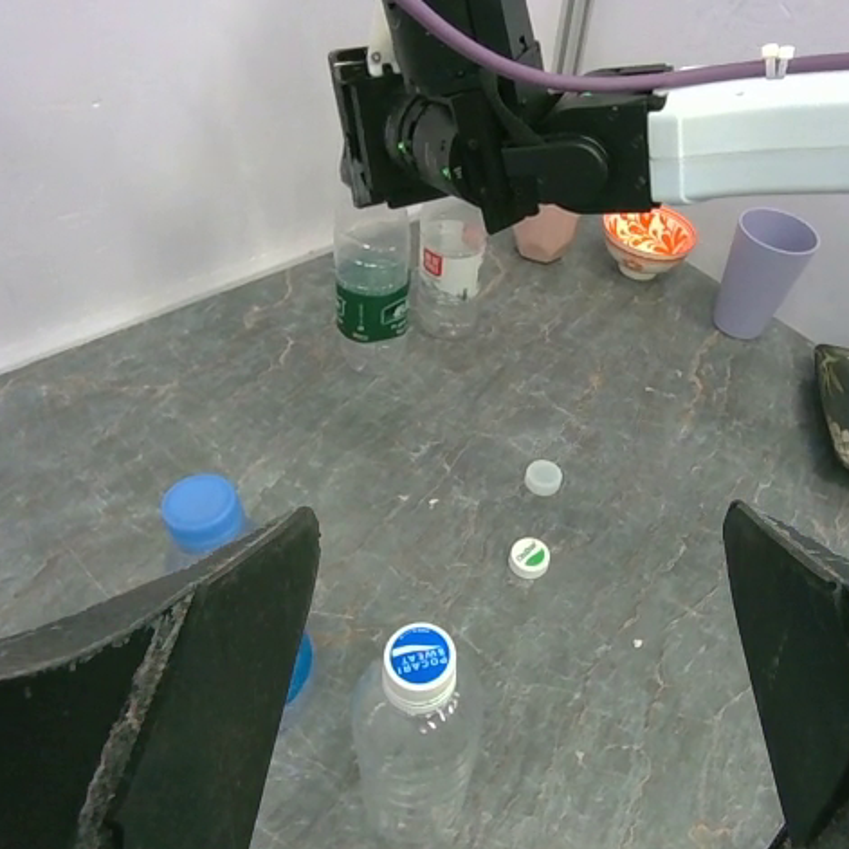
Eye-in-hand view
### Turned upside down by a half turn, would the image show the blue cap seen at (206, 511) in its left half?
no

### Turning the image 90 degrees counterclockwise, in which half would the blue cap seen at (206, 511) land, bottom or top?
bottom

